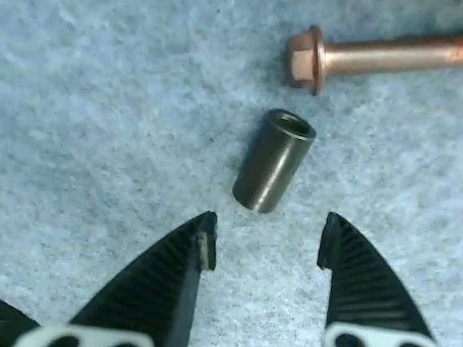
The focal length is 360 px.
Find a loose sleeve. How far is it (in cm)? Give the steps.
Pixel: (274, 161)
Endpoints: (248, 208), (295, 114)
Size in the image = √((295 - 248)² + (208 - 114)²) = 105 px
Real size ≈ 4.0 cm
Depth = focal length × real size / size in the image = 360 × 4.0 / 105 = 13.7 cm
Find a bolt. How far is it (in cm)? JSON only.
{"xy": [381, 54], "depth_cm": 10.6}
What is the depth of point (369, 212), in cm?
14.7
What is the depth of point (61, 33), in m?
0.12
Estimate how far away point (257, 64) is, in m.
0.12
